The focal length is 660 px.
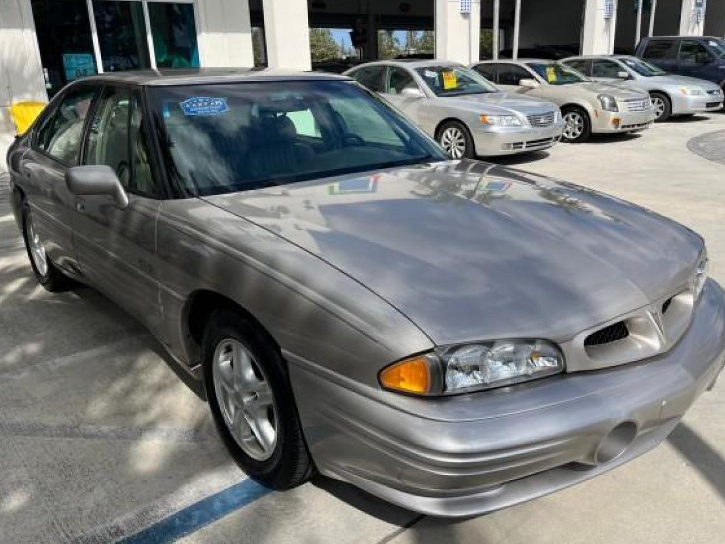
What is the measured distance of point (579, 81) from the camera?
12.2 m

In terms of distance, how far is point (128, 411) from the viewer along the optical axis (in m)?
3.18

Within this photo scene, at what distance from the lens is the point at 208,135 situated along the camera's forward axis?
304 cm

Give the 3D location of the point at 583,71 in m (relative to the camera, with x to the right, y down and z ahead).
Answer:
(4.64, -4.20, 13.90)

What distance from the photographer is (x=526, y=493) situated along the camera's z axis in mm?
1977

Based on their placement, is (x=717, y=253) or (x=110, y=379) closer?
(x=110, y=379)

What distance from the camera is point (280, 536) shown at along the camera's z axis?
231 centimetres

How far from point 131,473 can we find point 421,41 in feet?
237

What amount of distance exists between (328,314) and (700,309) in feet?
4.84

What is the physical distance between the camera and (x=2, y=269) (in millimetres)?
5386

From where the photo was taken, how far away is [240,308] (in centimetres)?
243

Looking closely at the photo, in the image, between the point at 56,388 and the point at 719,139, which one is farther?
the point at 719,139

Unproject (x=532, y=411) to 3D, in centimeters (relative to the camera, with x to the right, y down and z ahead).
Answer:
(49, 40, 189)

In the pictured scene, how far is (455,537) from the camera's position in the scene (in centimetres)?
228

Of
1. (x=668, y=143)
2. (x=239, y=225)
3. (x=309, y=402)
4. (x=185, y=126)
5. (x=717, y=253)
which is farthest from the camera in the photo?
(x=668, y=143)

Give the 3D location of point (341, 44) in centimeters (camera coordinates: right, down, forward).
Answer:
(-223, -2386, 6948)

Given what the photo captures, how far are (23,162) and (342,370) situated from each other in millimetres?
3530

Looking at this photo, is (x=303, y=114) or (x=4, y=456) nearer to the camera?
(x=4, y=456)

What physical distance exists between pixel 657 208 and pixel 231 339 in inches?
212

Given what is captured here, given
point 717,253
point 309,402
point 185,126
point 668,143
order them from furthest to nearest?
1. point 668,143
2. point 717,253
3. point 185,126
4. point 309,402

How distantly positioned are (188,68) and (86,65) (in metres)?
8.42

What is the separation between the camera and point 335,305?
79.7 inches

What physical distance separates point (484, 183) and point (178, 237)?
142 cm
